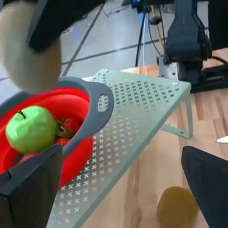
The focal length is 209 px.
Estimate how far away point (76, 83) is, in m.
0.31
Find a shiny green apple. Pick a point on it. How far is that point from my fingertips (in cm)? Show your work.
Where the fingertips would meet: at (123, 153), depth ~ 11.0 cm
Shiny green apple: at (31, 129), depth ~ 28.7 cm
Forward = object depth - fingertip depth = 28.7 - 11.0 = 17.7 cm
Right of the fingertips ~ -11.1 cm
Down from the fingertips ~ -0.3 cm
Straight-line distance = sqrt(forward**2 + right**2 + down**2) = sqrt(17.7**2 + (-11.1)**2 + (-0.3)**2) = 20.9 cm
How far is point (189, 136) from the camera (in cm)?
42.3
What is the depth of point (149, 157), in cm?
42.9
